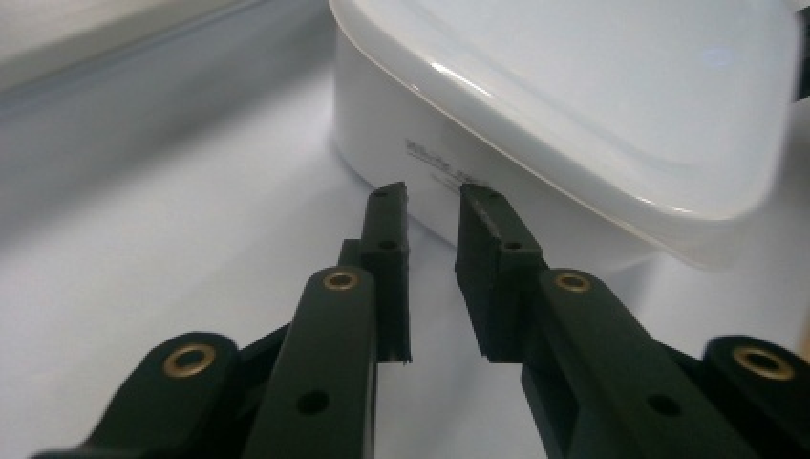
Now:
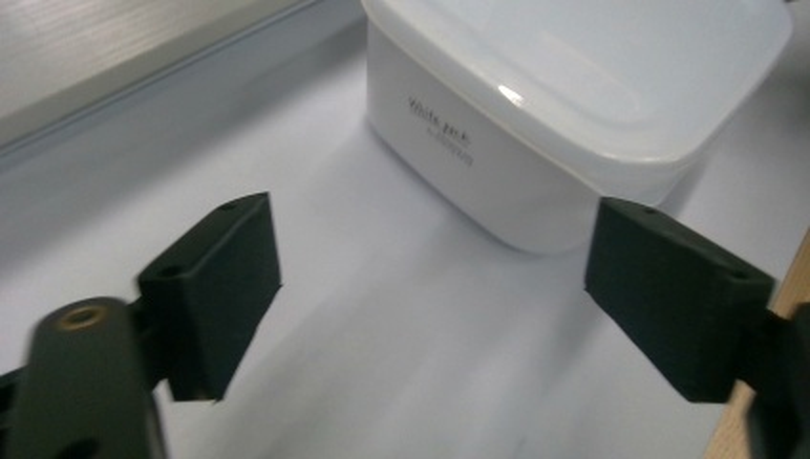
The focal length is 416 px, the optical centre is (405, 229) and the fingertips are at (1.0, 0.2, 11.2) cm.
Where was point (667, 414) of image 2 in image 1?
out of view
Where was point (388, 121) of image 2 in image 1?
[367, 155]
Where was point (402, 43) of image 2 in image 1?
[385, 69]
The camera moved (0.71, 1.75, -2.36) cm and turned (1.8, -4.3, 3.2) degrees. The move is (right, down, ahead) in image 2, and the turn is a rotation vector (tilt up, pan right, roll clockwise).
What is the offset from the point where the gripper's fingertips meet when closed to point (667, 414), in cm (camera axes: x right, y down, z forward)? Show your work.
Match in image 1: out of view, so can't triangulate
Depth ≈ 13.4 cm
Right of the camera ≈ 8.6 cm
Down from the camera ≈ 6.0 cm
Offset = (right, down, depth) − fingertips = (8.6, 6.0, 13.4) − (1.0, 0.2, 11.2) = (7.6, 5.8, 2.2) cm
Between the fingers? no
